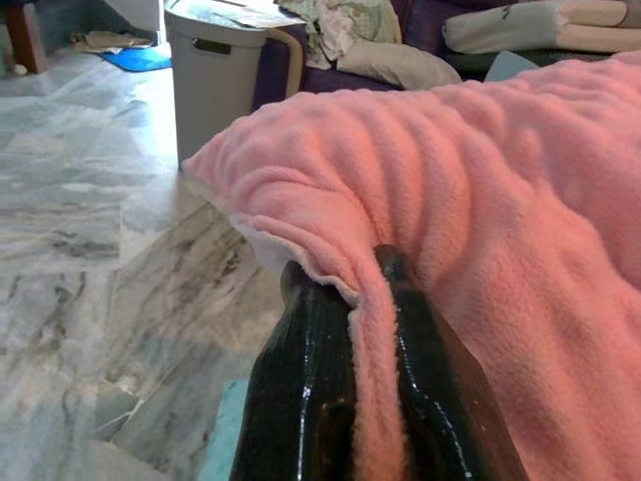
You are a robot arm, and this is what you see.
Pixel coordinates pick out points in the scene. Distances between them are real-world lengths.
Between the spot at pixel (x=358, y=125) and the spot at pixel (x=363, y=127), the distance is 0.2 cm.
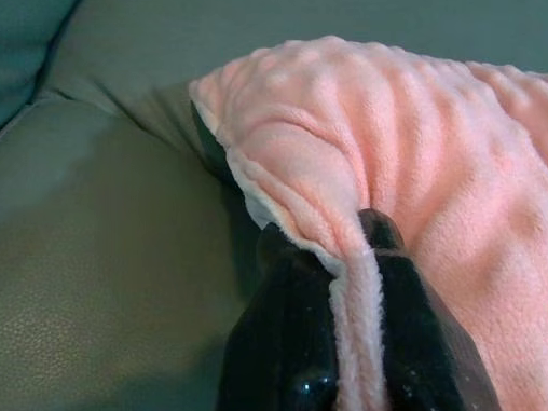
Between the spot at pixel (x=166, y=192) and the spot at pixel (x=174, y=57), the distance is 8.7 cm.
